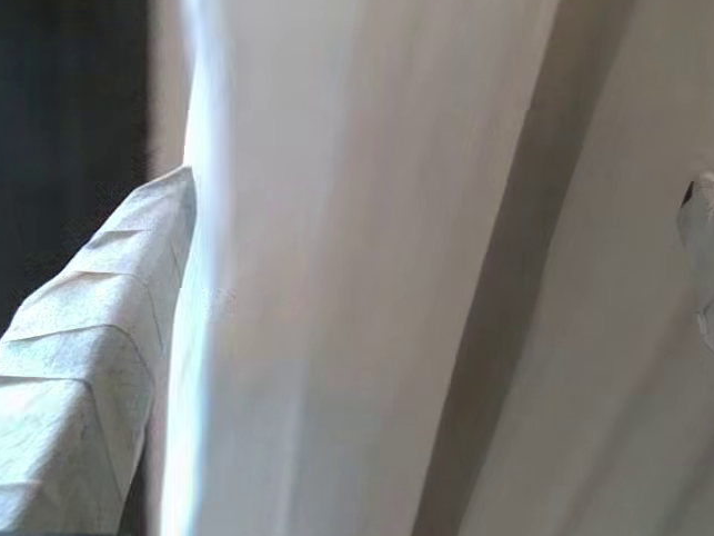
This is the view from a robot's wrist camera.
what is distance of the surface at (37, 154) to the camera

The depth is 0.371 m.

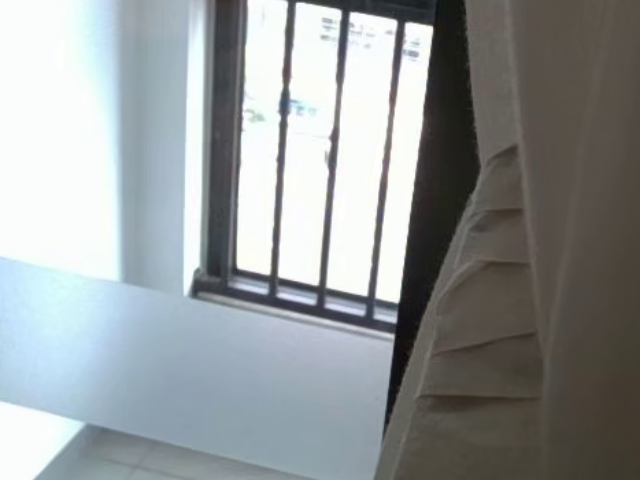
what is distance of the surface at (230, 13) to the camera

The depth is 2.089 m.

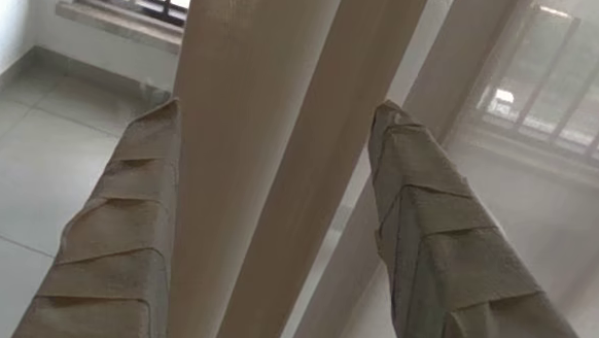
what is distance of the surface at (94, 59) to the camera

The depth is 2.360 m.

